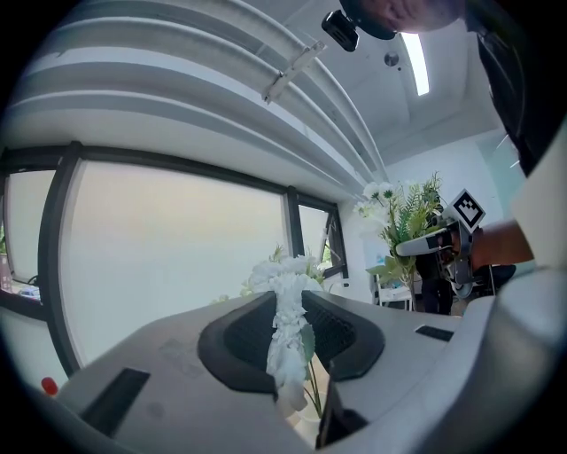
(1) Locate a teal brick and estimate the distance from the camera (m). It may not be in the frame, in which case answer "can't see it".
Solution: can't see it
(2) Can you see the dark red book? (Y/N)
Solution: N
